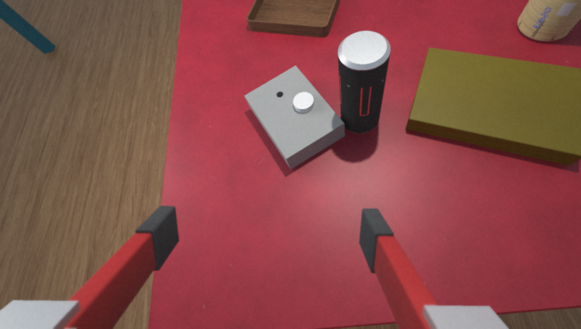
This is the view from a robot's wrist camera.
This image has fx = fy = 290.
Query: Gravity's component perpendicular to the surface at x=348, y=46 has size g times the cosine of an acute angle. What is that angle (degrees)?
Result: 0
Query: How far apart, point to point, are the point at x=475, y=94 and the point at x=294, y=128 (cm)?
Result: 23.5
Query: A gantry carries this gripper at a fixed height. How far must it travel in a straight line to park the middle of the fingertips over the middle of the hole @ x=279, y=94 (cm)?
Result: 23.9
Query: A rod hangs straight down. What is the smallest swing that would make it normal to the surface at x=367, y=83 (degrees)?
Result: 90
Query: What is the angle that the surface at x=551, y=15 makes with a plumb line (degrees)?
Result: 0
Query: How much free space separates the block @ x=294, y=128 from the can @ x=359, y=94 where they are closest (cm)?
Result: 0.6
